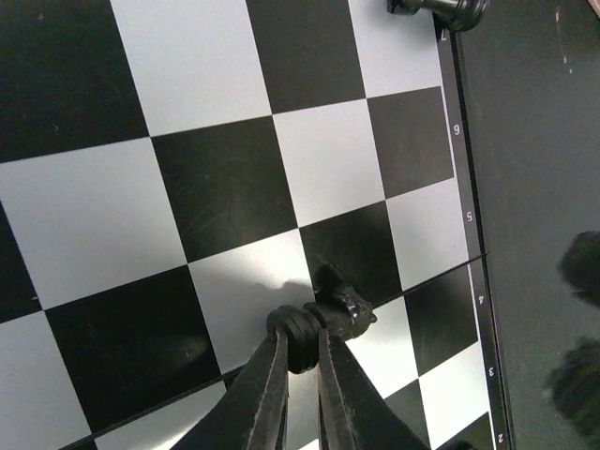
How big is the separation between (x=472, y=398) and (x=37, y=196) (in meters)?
0.158

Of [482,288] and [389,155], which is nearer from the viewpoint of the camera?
[389,155]

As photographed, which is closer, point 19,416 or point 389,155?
point 19,416

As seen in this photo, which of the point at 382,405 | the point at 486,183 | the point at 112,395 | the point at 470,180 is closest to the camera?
the point at 382,405

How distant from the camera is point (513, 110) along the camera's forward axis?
163 mm

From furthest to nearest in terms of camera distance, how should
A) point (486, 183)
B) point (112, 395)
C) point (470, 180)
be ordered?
1. point (486, 183)
2. point (470, 180)
3. point (112, 395)

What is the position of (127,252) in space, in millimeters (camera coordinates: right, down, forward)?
(-41, 6, 85)

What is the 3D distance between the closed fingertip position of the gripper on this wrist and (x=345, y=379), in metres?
0.030

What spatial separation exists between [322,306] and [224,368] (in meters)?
0.031

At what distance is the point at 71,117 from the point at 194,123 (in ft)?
0.085

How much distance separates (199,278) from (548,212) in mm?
173

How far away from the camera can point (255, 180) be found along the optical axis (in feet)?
0.319

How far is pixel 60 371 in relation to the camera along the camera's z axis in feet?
0.265

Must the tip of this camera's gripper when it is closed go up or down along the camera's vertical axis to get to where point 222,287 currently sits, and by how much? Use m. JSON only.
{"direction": "up", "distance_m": 0.018}

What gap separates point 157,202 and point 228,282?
0.027m

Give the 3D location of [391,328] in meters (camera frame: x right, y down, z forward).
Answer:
(0.030, 0.033, 0.121)

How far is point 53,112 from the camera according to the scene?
7.7 centimetres

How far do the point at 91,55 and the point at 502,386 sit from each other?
0.180m

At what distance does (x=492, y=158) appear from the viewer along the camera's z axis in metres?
0.159

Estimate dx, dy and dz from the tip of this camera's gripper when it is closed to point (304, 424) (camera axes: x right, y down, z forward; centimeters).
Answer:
(0.0, 2.6, 1.4)

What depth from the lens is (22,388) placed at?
78mm

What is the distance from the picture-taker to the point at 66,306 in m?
0.080

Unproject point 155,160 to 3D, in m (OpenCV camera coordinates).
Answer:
(-0.034, -0.016, 0.086)

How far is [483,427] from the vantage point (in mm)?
147

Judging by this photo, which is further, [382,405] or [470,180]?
[470,180]

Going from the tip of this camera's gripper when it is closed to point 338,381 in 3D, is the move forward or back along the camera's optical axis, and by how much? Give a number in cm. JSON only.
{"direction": "back", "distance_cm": 2.9}

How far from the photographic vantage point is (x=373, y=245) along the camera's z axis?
0.379ft
